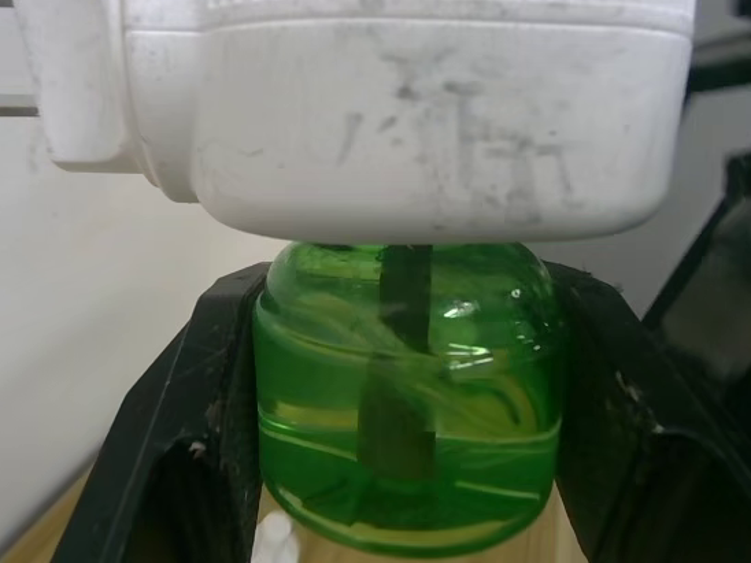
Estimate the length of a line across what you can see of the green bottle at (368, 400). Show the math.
True span: about 3.8 cm
Opposite edges: (259, 400), (561, 400)
Span in pixels = 561 - 259 = 302 px
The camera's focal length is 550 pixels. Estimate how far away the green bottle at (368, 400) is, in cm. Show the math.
Distance from the camera = focal length * true span / span in pixels = 550 * 3.8 / 302 = 6.9 cm
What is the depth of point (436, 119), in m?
0.051
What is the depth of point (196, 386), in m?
0.062
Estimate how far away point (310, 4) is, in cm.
5.0
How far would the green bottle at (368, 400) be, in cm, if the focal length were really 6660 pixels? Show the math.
Distance from the camera = focal length * true span / span in pixels = 6660 * 3.8 / 302 = 83.8 cm
